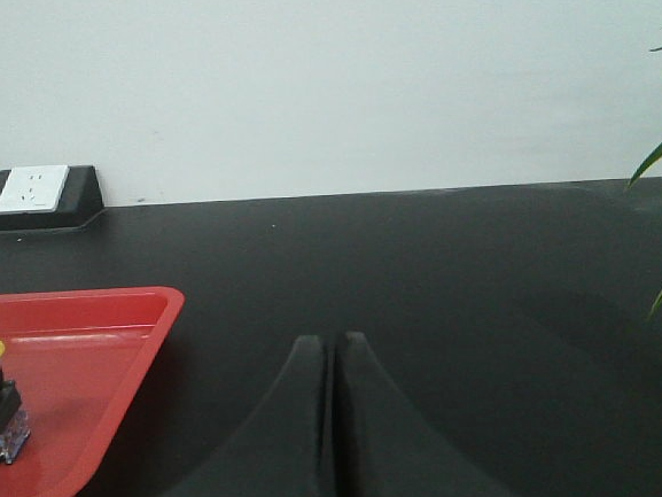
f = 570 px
Query: The spot at (6,424) and the spot at (441,188): which of them is farther from the lens?
Result: spot at (441,188)
Query: Between the spot at (415,173) and the spot at (493,155), how far is it in cm?
Result: 12
Query: From this vantage point, how far off is the spot at (493,155) in cm?
Result: 85
Query: How long would a straight line from the spot at (640,285) to the spot at (6,424) be in cm?
Result: 54
